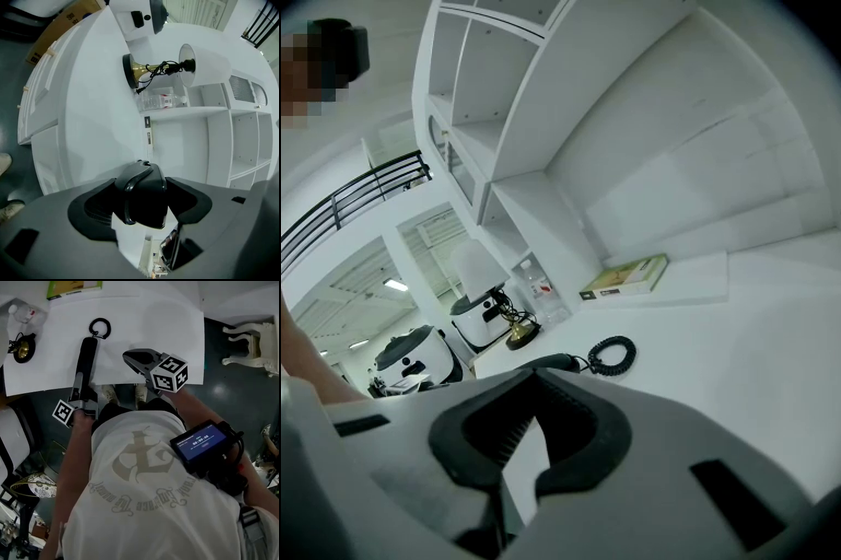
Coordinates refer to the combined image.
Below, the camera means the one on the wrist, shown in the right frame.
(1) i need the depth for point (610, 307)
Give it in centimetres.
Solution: Around 40.2 cm.
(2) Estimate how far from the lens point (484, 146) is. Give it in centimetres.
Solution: I'd estimate 42.2 cm.
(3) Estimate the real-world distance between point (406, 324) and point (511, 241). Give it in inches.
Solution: About 174.9 in, straight-line.
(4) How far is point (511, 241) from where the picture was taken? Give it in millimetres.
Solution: Looks like 676 mm.
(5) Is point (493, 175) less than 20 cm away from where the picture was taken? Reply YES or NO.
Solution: NO
